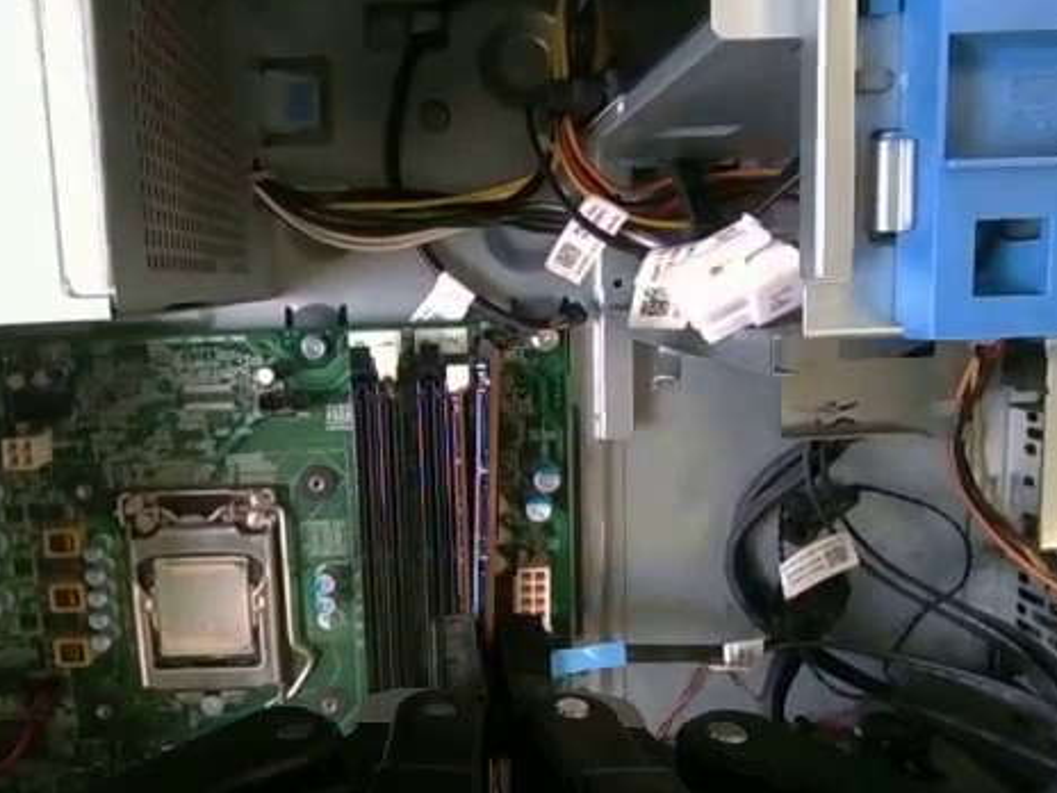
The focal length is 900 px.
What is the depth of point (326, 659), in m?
0.295
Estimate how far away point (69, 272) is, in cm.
13.8
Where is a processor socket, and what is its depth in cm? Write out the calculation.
Position in the image: (217, 620)
Edge pixels: (204, 492), (229, 689)
Span in the image = √((229 − 204)² + (689 − 492)²) = 199 px
Actual span ≈ 6.5 cm
Distance = focal length × actual span ÷ span in the image = 900 × 6.5 ÷ 199 = 29.4 cm
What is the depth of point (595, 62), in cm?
22.3
